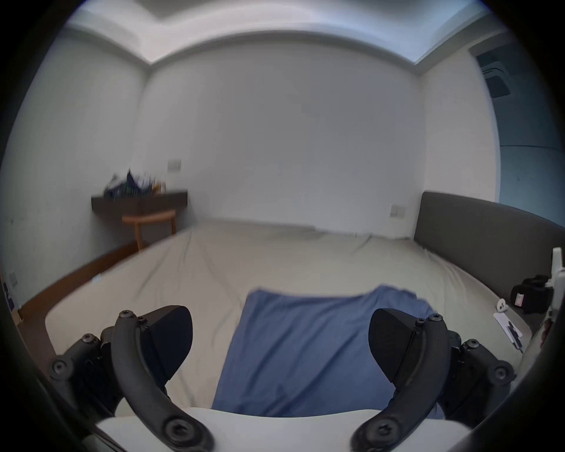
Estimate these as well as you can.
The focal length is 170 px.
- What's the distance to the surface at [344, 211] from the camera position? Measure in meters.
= 1.38
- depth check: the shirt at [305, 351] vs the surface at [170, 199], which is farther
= surface at [170, 199]
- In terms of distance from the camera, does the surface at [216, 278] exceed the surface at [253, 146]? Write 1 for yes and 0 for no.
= 0
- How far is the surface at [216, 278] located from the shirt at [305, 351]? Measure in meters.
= 0.43
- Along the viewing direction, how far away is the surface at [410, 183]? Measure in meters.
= 1.27
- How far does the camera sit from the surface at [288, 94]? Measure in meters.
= 1.16
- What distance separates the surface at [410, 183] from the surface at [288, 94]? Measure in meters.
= 1.38
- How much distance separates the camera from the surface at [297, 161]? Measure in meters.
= 1.31
